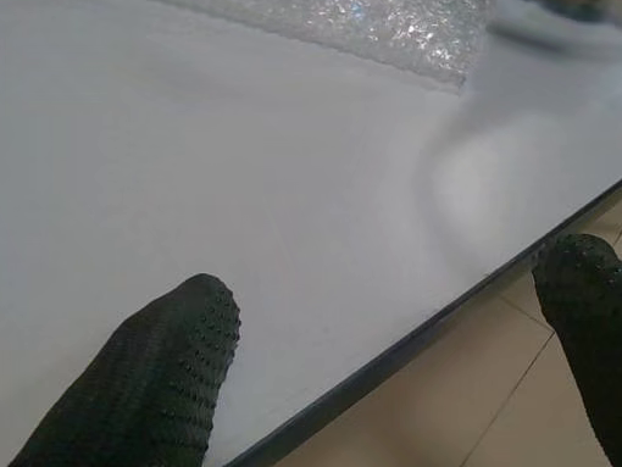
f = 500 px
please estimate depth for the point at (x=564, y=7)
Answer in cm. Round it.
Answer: 22 centimetres
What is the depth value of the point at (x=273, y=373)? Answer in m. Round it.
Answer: 0.10 metres
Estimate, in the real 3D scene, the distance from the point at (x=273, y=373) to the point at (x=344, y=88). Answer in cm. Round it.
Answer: 10 centimetres
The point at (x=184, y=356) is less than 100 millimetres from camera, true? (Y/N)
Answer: Y
